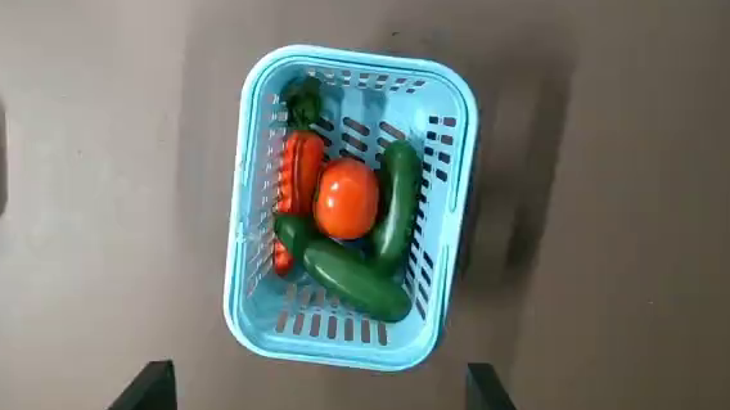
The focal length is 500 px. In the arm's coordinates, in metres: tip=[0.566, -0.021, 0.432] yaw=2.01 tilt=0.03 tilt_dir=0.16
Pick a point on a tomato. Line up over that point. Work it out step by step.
Tomato: at (346, 199)
Going straight down, the gripper lands at: (346, 199)
Error right in the picture: about 0.000 m
Error up in the picture: about -0.001 m
Picture right, in the arm's axes = (cos(yaw), sin(yaw)) = (cos(2.01), sin(2.01)) = (-0.425, 0.905)
Picture up, in the arm's axes = (-sin(yaw), cos(yaw)) = (-0.905, -0.425)
Move = error right * picture right + error up * picture up = 0.000 * (-0.425, 0.905) + (-0.001) * (-0.905, -0.425) = (0.001, 0.000) m
New position = tip + move = (0.566, -0.021) + (0.001, 0.000) = (0.567, -0.021) m
Distance to move = sqrt(0.001^2 + 0.000^2) = 0.001 m
Lined up to begin with (within 0.02 m)? 0.001 < 0.02, so yes
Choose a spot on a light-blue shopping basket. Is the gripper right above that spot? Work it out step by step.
Light-blue shopping basket: at (447, 267)
Going straight down, the gripper lands at: (346, 199)
Error right in the picture: about 0.090 m
Error up in the picture: about -0.051 m
Picture right, in the arm's axes = (cos(yaw), sin(yaw)) = (cos(2.01), sin(2.01)) = (-0.425, 0.905)
Picture up, in the arm's axes = (-sin(yaw), cos(yaw)) = (-0.905, -0.425)
Move = error right * picture right + error up * picture up = 0.090 * (-0.425, 0.905) + (-0.051) * (-0.905, -0.425) = (0.008, 0.103) m
New position = tip + move = (0.566, -0.021) + (0.008, 0.103) = (0.574, 0.082) m
Distance to move = sqrt(0.008^2 + 0.103^2) = 0.103 m
Lined up (within 0.02 m)? 0.103 >= 0.02, so no
